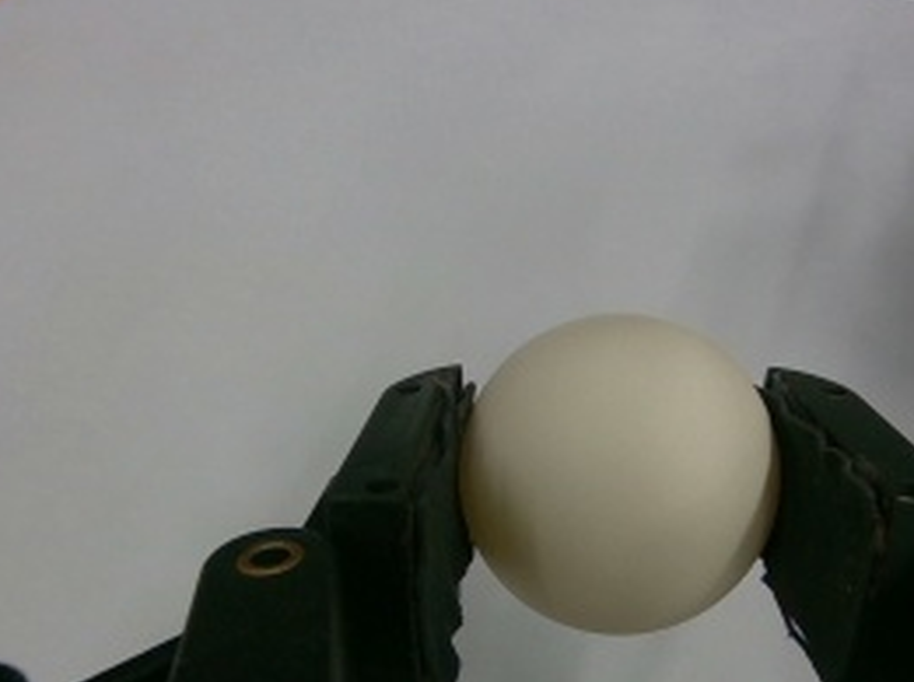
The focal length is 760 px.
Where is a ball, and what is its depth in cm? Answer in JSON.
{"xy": [618, 445], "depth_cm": 7.2}
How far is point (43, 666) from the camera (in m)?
0.172
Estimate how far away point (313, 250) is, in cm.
23.8
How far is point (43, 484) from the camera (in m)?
0.196
